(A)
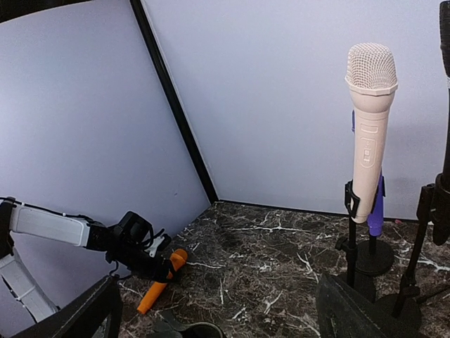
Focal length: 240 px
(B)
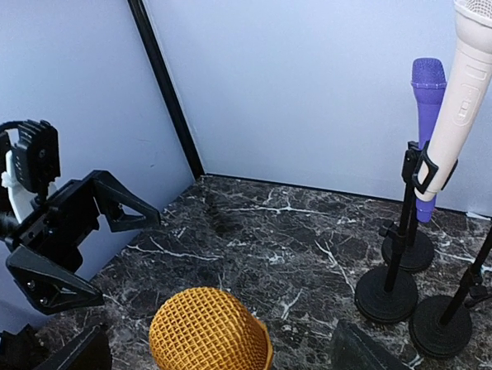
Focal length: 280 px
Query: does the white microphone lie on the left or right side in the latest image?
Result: right
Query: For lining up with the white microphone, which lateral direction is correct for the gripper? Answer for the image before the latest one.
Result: right
